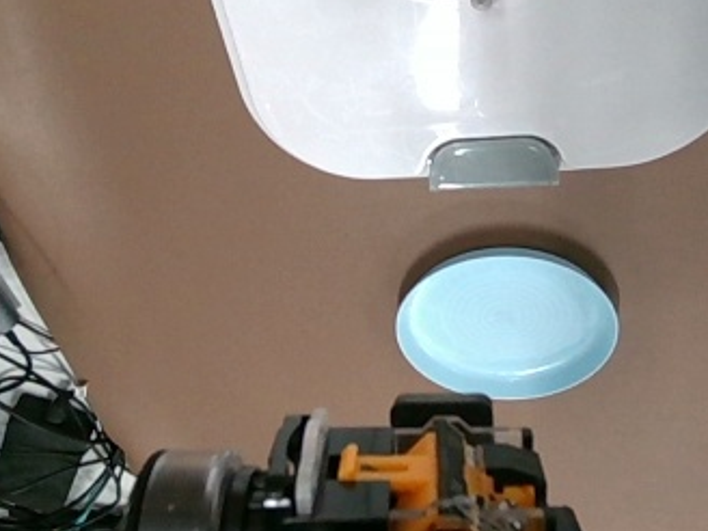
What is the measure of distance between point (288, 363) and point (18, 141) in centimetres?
30.0

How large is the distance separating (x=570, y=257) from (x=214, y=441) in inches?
16.89

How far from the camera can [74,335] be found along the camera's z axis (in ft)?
2.559

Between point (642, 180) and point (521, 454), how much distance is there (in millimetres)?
490

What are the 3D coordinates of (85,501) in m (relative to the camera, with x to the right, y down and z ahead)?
(-0.286, 0.252, 0.917)

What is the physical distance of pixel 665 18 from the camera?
0.348m

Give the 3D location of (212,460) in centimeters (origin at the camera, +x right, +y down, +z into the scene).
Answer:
(-2.4, 3.3, 14.3)

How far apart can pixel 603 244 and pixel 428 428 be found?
20.53 inches

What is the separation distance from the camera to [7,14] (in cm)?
55.2

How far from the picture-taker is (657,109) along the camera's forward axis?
38.0 centimetres

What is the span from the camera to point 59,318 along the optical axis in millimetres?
765

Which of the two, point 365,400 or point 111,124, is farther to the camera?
point 365,400

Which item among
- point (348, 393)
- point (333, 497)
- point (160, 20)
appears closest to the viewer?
point (333, 497)

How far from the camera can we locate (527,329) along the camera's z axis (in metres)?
0.697

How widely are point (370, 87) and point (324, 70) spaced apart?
0.89 inches

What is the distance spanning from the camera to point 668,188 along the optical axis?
0.591 meters

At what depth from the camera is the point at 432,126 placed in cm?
40.2

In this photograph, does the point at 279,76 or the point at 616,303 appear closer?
the point at 279,76

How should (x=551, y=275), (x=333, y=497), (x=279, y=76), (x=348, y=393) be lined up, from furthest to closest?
1. (x=348, y=393)
2. (x=551, y=275)
3. (x=279, y=76)
4. (x=333, y=497)

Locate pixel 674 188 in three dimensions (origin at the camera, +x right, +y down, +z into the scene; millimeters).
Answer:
(232, -56, 591)

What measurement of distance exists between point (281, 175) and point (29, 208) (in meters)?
0.211

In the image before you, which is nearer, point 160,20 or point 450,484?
point 450,484

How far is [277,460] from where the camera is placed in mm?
145
